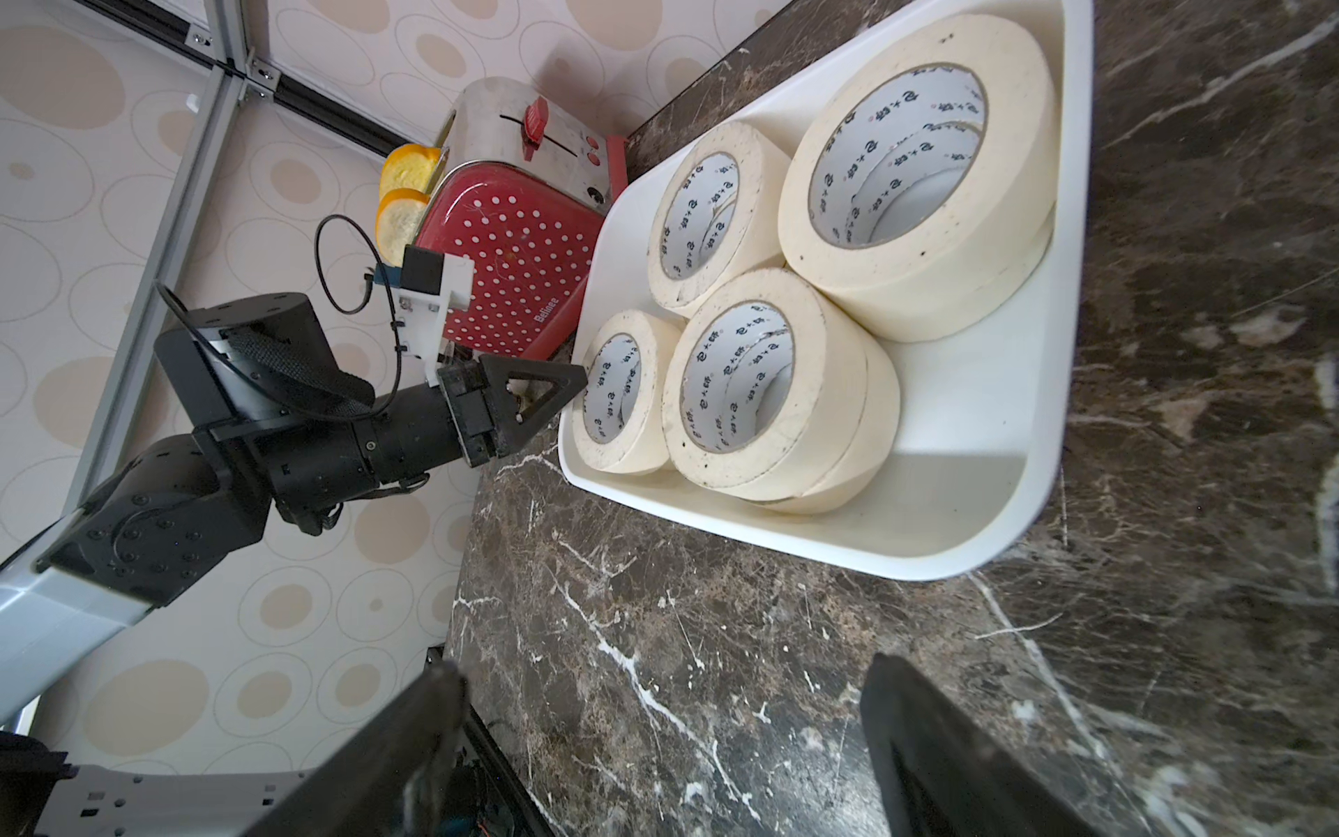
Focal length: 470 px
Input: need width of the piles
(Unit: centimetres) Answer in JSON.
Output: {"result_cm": 13.0}
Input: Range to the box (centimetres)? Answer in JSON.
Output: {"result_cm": 23.5}
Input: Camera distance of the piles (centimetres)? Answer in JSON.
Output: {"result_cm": 21.9}
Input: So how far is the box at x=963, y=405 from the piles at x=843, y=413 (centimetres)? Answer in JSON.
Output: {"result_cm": 6.8}
